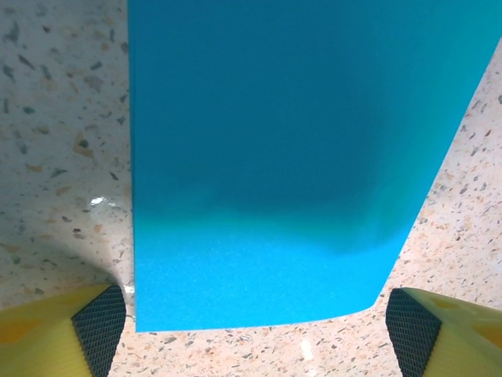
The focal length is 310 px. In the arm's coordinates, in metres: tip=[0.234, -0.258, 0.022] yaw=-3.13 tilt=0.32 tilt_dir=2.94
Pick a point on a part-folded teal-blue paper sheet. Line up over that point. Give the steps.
Part-folded teal-blue paper sheet: pixel (295, 123)
Spot straight below the gripper: (244, 273)
Error right in the picture ~ 0.016 m
Error up in the picture ~ 0.050 m
Picture right, in the arm's axes = (cos(yaw), sin(yaw)) = (cos(-3.13), sin(-3.13)) = (-1.000, -0.012)
Picture up, in the arm's axes = (-sin(yaw), cos(yaw)) = (0.012, -1.000)
Move = error right * picture right + error up * picture up = 0.016 * (-1.000, -0.012) + 0.050 * (0.012, -1.000) = (-0.015, -0.050) m
Goal = tip + move = (0.234, -0.258) + (-0.015, -0.050) = (0.219, -0.308) m
Distance to move = sqrt((-0.015)**2 + (-0.050)**2) = 0.052 m
Lined up before the move (within 0.02 m)? 0.052 >= 0.02, so no
